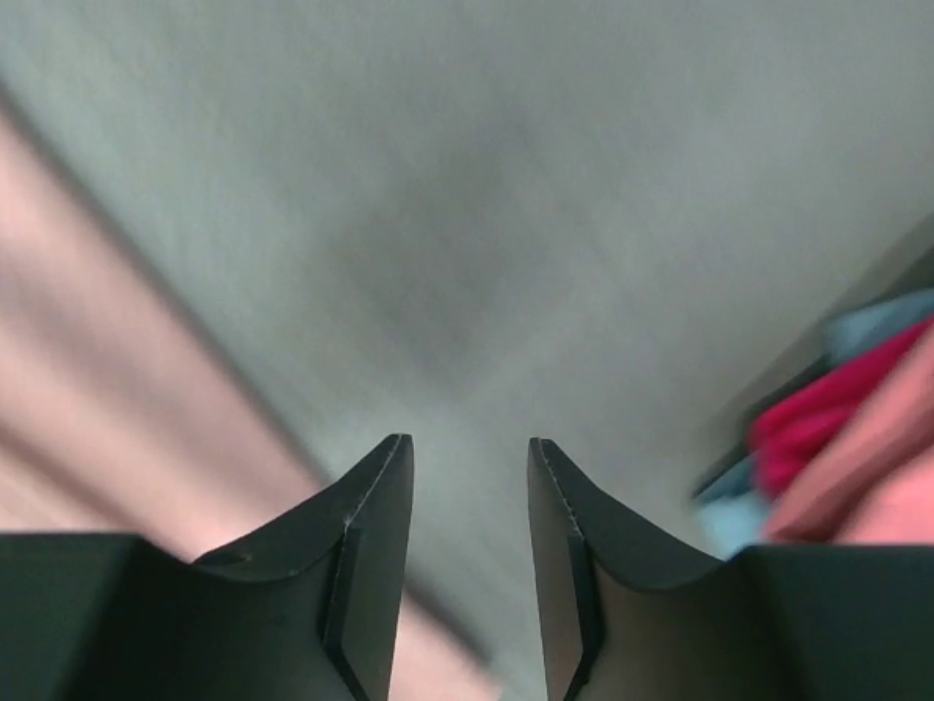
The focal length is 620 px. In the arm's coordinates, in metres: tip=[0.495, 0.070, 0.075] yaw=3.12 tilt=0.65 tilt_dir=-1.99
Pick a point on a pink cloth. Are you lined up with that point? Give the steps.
Pink cloth: at (895, 479)
Where the gripper would land if lowered straight down: (419, 382)
Gap right in the picture ~ 0.141 m
Gap up in the picture ~ -0.026 m
Picture right, in the arm's axes = (cos(yaw), sin(yaw)) = (cos(3.12), sin(3.12)) = (-1.000, 0.022)
Picture up, in the arm's axes = (-sin(yaw), cos(yaw)) = (-0.022, -1.000)
Move = gap right * picture right + gap up * picture up = 0.141 * (-1.000, 0.022) + (-0.026) * (-0.022, -1.000) = (-0.140, 0.029) m
New position = tip + move = (0.495, 0.070) + (-0.140, 0.029) = (0.355, 0.099) m
Length of the move = sqrt((-0.140)**2 + 0.029**2) = 0.143 m
Lined up (within 0.02 m)? 0.143 >= 0.02, so no
